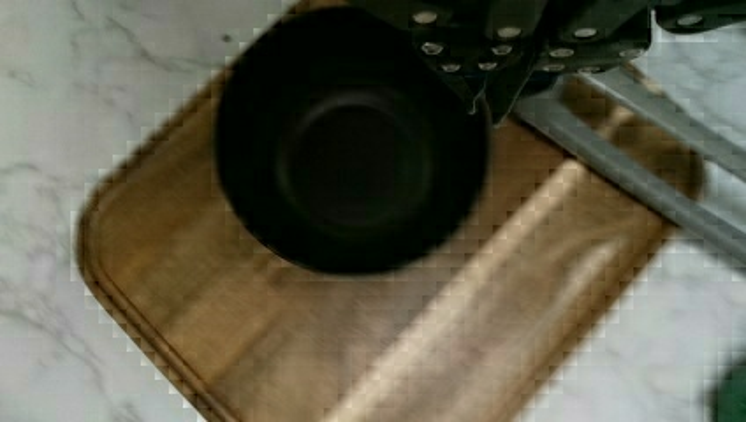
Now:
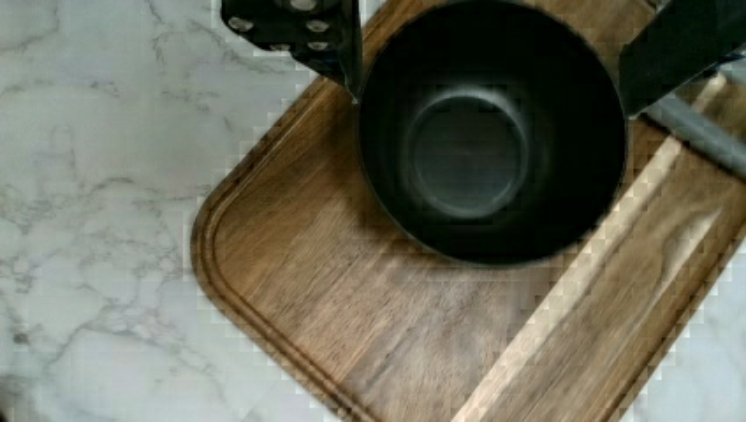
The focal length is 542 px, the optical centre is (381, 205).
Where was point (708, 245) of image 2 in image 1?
[609, 273]
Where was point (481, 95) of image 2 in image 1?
[377, 103]
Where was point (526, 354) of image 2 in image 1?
[399, 368]
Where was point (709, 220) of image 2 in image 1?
[608, 249]
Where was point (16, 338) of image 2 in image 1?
out of view
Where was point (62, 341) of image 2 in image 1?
out of view
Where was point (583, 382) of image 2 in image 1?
[454, 402]
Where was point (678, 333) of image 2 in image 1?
[564, 360]
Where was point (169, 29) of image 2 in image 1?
[88, 25]
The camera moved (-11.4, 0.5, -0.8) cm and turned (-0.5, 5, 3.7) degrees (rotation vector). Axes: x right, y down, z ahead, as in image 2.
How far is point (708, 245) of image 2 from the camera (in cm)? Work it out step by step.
In image 1: (609, 273)
Lens distortion: small
With the camera's turn undone = (609, 273) rotated by (0.5, -5, -3.7) degrees = (559, 253)
Parallax in x = 559 - 708 = -149 px
Pixels from centre = 559 - 381 = 178 px
Depth = (focal length · move right - pixels from centre · move ahead) / parallax = (542 · (-11.4) - 178 · (-0.8)) / (-149) = (-6178.8 - (-142.4)) / (-149) = -6036.4 / (-149) = 40.5 cm
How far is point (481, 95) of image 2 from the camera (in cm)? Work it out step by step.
In image 1: (377, 103)
Lens distortion: small
With the camera's turn undone = (377, 103) rotated by (0.5, -5, -3.7) degrees = (323, 100)
Parallax in x = 323 - 481 = -158 px
Pixels from centre = 323 - 381 = -58 px
Depth = (focal length · move right - pixels from centre · move ahead) / parallax = (542 · (-11.4) - (-58) · (-0.8)) / (-158) = (-6178.8 - 46.4) / (-158) = -6225.2 / (-158) = 39.4 cm
